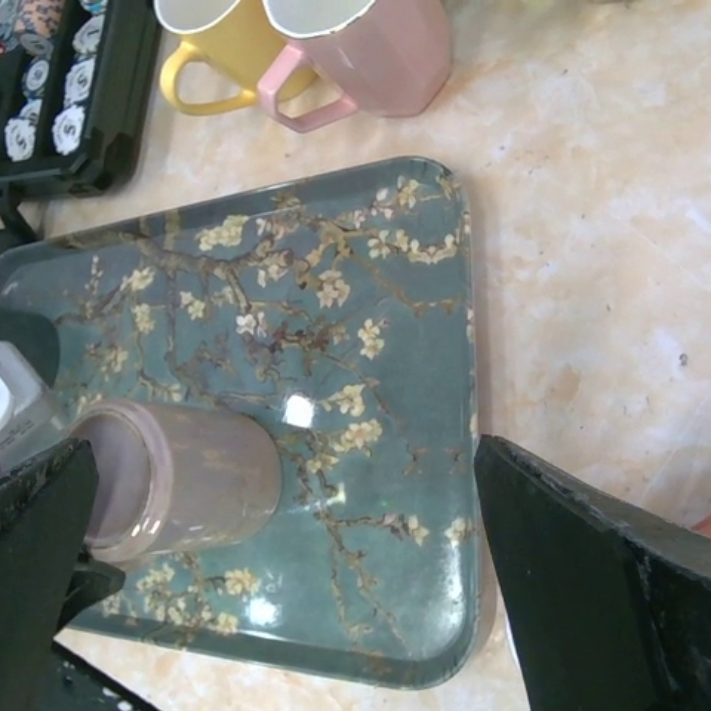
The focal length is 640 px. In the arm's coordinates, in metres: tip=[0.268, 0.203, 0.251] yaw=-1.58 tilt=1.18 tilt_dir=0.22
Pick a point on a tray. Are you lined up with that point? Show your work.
Tray: at (267, 302)
Going straight down, the gripper lands at: (499, 492)
Error right in the image ≈ -0.144 m
Error up in the image ≈ 0.131 m
Image right, in the arm's axes = (cos(yaw), sin(yaw)) = (cos(-1.58), sin(-1.58)) = (-0.009, -1.000)
Image up, in the arm's axes = (-sin(yaw), cos(yaw)) = (1.000, -0.009)
Move = error right * image right + error up * image up = -0.144 * (-0.009, -1.000) + 0.131 * (1.000, -0.009) = (0.132, 0.143) m
Target = tip + move = (0.268, 0.203) + (0.132, 0.143) = (0.400, 0.346) m
Length of the move = sqrt(0.132^2 + 0.143^2) = 0.195 m
Lined up (within 0.02 m)? 0.195 >= 0.02, so no
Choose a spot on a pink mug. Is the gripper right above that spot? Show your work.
Pink mug: at (376, 45)
Going straight down, the gripper lands at: (499, 492)
Error right in the image ≈ -0.025 m
Error up in the image ≈ 0.227 m
Image right, in the arm's axes = (cos(yaw), sin(yaw)) = (cos(-1.58), sin(-1.58)) = (-0.009, -1.000)
Image up, in the arm's axes = (-sin(yaw), cos(yaw)) = (1.000, -0.009)
Move = error right * image right + error up * image up = -0.025 * (-0.009, -1.000) + 0.227 * (1.000, -0.009) = (0.227, 0.023) m
Target = tip + move = (0.268, 0.203) + (0.227, 0.023) = (0.495, 0.226) m
Length of the move = sqrt(0.227^2 + 0.023^2) = 0.228 m
Lined up (within 0.02 m)? 0.228 >= 0.02, so no
